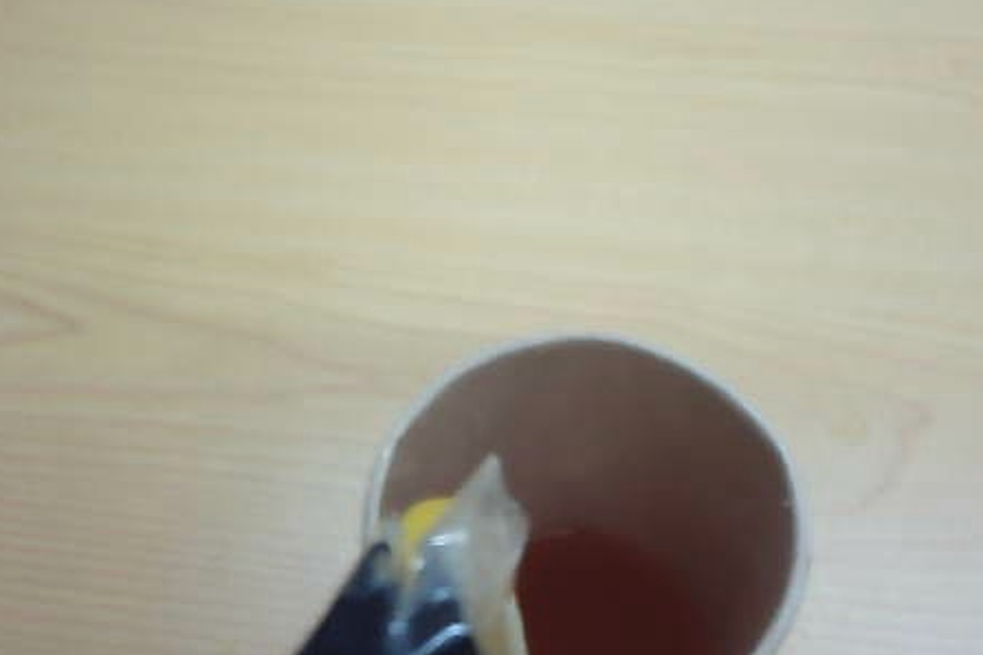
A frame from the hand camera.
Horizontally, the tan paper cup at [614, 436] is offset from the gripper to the right.
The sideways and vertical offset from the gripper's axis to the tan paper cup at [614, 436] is 32 millimetres right and 64 millimetres down.
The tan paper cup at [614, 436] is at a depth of 203 millimetres.
